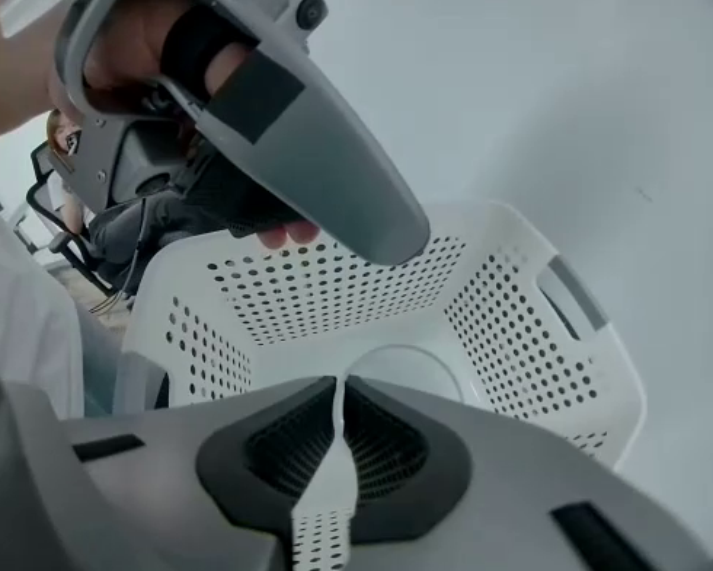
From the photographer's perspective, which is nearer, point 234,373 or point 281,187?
point 281,187

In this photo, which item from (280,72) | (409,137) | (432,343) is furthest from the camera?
(409,137)

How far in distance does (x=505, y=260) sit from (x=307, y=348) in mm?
277

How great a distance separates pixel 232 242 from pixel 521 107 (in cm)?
63.1

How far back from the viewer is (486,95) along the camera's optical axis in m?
0.409

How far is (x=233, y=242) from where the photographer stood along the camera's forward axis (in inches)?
5.93

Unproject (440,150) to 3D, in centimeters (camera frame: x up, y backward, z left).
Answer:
(43.3, -61.9, -27.6)

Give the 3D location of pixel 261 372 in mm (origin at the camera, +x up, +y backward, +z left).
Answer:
(-121, -279, 130)

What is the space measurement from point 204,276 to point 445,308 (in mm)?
326

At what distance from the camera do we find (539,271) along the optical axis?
7.41 inches

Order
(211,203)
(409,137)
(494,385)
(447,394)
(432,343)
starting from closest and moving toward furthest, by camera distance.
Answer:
(211,203) → (494,385) → (447,394) → (432,343) → (409,137)

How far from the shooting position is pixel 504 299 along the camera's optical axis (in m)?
0.235

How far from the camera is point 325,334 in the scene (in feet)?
1.018

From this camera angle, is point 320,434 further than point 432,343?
No

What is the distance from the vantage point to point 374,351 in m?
0.313

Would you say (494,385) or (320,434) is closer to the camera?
(320,434)

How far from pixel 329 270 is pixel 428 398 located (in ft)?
0.515

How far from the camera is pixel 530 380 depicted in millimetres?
205

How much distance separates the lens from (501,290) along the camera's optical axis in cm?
23.7

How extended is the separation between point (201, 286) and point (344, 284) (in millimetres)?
138

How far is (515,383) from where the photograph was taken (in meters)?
0.225

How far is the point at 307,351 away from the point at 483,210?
0.933ft

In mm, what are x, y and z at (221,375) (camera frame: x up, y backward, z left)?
(-90, -189, 131)
